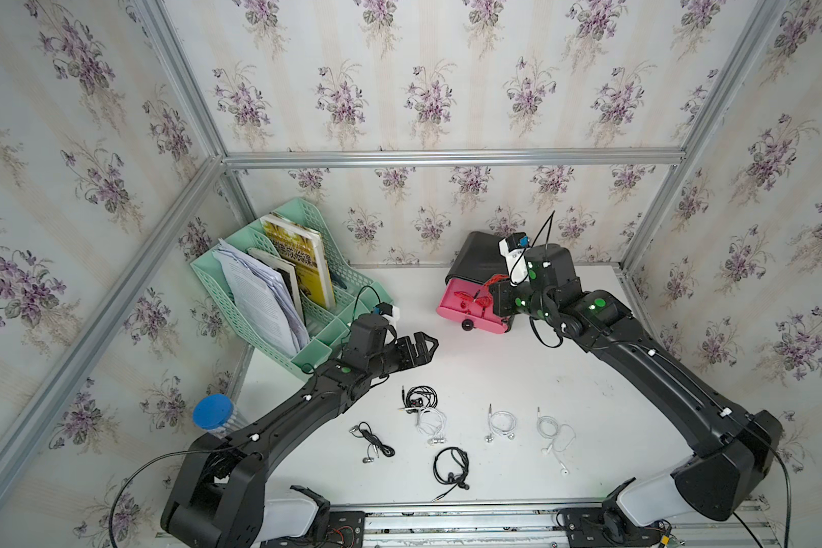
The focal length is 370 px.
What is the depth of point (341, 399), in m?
0.58
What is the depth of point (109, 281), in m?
0.66
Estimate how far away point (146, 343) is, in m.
0.74
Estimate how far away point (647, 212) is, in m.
1.11
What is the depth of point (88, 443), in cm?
61.8
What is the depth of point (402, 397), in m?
0.94
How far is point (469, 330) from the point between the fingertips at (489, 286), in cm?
18.6
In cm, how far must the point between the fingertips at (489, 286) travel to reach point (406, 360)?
22.6
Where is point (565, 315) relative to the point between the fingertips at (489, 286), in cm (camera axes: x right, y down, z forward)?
7.8, 5.2, -22.9
